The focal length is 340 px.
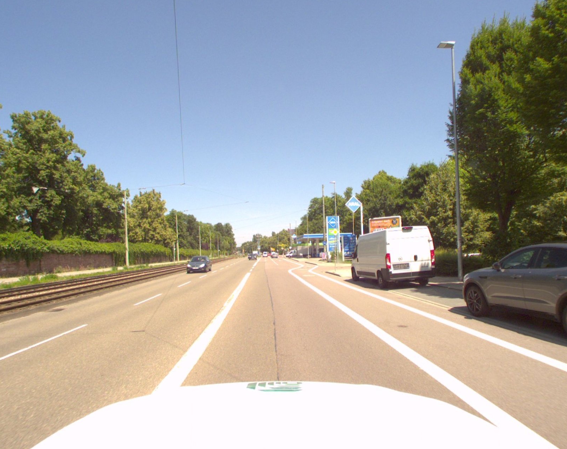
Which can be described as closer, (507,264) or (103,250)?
(507,264)

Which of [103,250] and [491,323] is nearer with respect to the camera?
[491,323]

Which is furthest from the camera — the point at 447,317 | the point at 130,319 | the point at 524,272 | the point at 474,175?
the point at 474,175

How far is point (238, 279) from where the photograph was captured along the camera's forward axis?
61.9 feet

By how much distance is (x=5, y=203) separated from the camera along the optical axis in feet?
87.9

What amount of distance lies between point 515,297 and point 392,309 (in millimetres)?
2799

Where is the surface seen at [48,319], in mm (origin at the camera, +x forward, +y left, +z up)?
(8934, 6458, -2559)

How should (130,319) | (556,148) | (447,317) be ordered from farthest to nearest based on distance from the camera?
(556,148) → (130,319) → (447,317)

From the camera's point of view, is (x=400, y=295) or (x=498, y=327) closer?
(x=498, y=327)

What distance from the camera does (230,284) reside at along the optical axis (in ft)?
53.4

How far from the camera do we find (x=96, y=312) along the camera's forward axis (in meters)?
9.60

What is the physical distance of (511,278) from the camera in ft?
22.7

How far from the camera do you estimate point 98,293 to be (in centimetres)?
1444

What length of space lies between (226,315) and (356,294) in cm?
588

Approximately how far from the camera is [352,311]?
8519 mm

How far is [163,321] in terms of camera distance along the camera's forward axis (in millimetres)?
7780

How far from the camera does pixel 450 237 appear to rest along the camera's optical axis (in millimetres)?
27720

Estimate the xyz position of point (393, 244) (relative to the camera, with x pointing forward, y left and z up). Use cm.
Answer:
(1404, -442, -86)

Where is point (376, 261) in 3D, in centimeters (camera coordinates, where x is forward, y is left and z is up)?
(1512, -403, -163)

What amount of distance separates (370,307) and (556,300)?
4.04 metres

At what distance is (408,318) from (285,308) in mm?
3086

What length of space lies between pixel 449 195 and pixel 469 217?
98.9 inches

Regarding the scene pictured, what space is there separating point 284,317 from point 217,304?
9.78 feet
